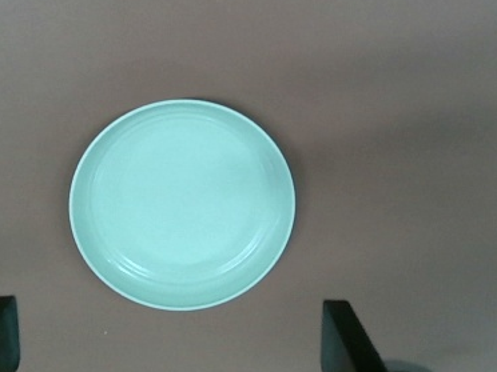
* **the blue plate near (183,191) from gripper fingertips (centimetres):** 31.2
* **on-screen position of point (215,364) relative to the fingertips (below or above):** below
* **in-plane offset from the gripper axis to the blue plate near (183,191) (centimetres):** left: 1.0, then down: 3.9
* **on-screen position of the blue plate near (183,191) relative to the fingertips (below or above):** above
